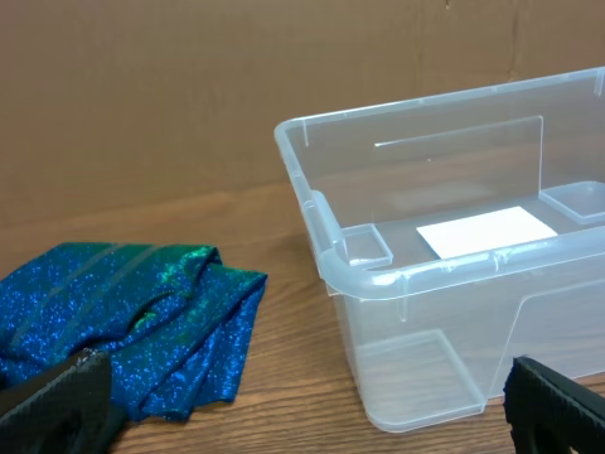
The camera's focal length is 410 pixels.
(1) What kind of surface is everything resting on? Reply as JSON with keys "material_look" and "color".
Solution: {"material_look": "wood grain", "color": "brown"}
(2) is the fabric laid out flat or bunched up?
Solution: bunched up
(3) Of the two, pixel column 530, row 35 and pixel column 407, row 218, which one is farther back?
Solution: pixel column 530, row 35
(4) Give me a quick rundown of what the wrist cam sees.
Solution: A shiny blue-green cloth lies crumpled on the left, and a clear plastic bin stands on the right with a white rectangular piece, maybe paper or a label, at its bottom. Behind them is a plain brown backdrop, and dark gripper fingertips poke in at the lower left and right edges.
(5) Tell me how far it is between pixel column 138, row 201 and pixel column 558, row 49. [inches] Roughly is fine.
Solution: 26 inches
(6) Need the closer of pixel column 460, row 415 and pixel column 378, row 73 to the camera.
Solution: pixel column 460, row 415
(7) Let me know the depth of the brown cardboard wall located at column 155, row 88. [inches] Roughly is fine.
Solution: 21 inches
